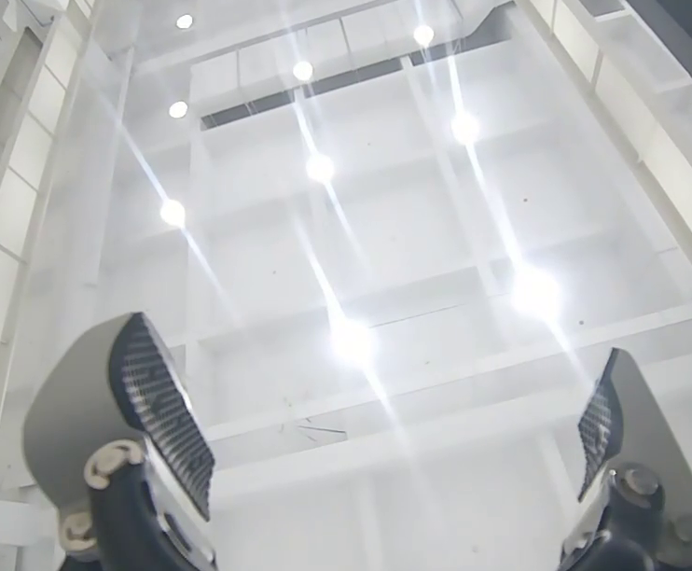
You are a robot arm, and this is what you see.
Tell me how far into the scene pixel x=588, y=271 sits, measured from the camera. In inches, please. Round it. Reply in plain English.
Looking through the camera, pixel x=588, y=271 is about 253in away.
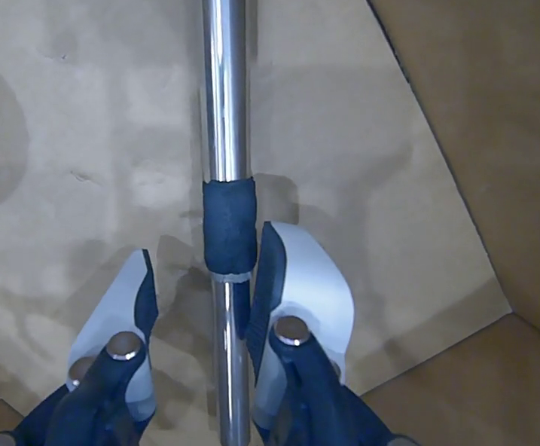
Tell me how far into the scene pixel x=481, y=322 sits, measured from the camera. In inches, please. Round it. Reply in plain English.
Looking through the camera, pixel x=481, y=322 is about 7in away.
